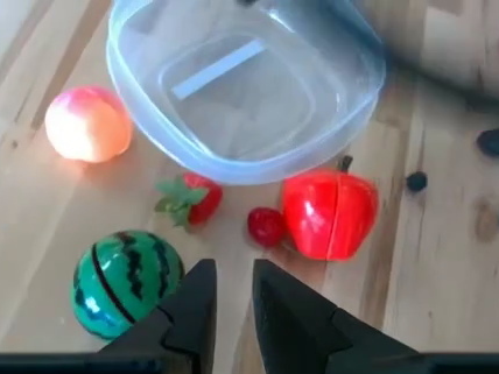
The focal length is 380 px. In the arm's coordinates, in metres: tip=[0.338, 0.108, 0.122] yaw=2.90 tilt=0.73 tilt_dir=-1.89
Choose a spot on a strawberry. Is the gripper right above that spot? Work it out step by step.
Strawberry: at (192, 198)
Where the gripper would land: (209, 324)
Gap right in the picture: about -0.012 m
Gap up in the picture: about 0.071 m
Picture right, in the arm's axes = (cos(yaw), sin(yaw)) = (cos(2.90), sin(2.90)) = (-0.971, 0.239)
Picture up, in the arm's axes = (-sin(yaw), cos(yaw)) = (-0.239, -0.971)
Move = gap right * picture right + gap up * picture up = -0.012 * (-0.971, 0.239) + 0.071 * (-0.239, -0.971) = (-0.005, -0.072) m
Target = tip + move = (0.338, 0.108) + (-0.005, -0.072) = (0.333, 0.036) m
Distance to move = sqrt((-0.005)^2 + (-0.072)^2) = 0.072 m
Lined up (within 0.02 m)? 0.072 >= 0.02, so no
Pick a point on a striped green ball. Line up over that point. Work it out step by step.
Striped green ball: at (129, 267)
Where the gripper would land: (209, 324)
Gap right in the picture: about -0.043 m
Gap up in the picture: about 0.020 m
Picture right, in the arm's axes = (cos(yaw), sin(yaw)) = (cos(2.90), sin(2.90)) = (-0.971, 0.239)
Picture up, in the arm's axes = (-sin(yaw), cos(yaw)) = (-0.239, -0.971)
Move = gap right * picture right + gap up * picture up = -0.043 * (-0.971, 0.239) + 0.020 * (-0.239, -0.971) = (0.037, -0.030) m
Target = tip + move = (0.338, 0.108) + (0.037, -0.030) = (0.375, 0.078) m
Distance to move = sqrt(0.037^2 + (-0.030)^2) = 0.048 m
Lined up to begin with (within 0.02 m)? 0.048 >= 0.02, so no
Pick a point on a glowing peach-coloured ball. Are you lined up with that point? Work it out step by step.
Glowing peach-coloured ball: at (89, 121)
Where the gripper would land: (209, 324)
Gap right in the picture: about -0.077 m
Gap up in the picture: about 0.116 m
Picture right, in the arm's axes = (cos(yaw), sin(yaw)) = (cos(2.90), sin(2.90)) = (-0.971, 0.239)
Picture up, in the arm's axes = (-sin(yaw), cos(yaw)) = (-0.239, -0.971)
Move = gap right * picture right + gap up * picture up = -0.077 * (-0.971, 0.239) + 0.116 * (-0.239, -0.971) = (0.047, -0.131) m
Target = tip + move = (0.338, 0.108) + (0.047, -0.131) = (0.385, -0.023) m
Distance to move = sqrt(0.047^2 + (-0.131)^2) = 0.139 m
Lined up (within 0.02 m)? 0.139 >= 0.02, so no
